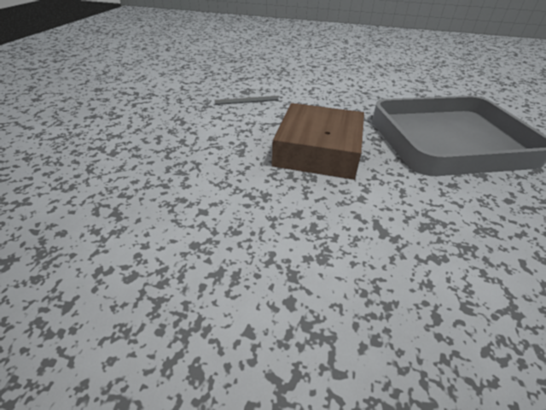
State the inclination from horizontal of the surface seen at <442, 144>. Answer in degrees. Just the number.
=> 0
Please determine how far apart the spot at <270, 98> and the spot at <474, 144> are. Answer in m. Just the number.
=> 0.239
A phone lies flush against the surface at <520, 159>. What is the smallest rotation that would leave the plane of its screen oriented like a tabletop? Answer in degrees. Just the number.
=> 90
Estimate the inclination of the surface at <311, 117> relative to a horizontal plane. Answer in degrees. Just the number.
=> 0
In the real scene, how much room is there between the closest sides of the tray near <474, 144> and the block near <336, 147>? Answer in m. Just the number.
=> 0.027
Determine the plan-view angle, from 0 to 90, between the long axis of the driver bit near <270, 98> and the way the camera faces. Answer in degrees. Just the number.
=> 76
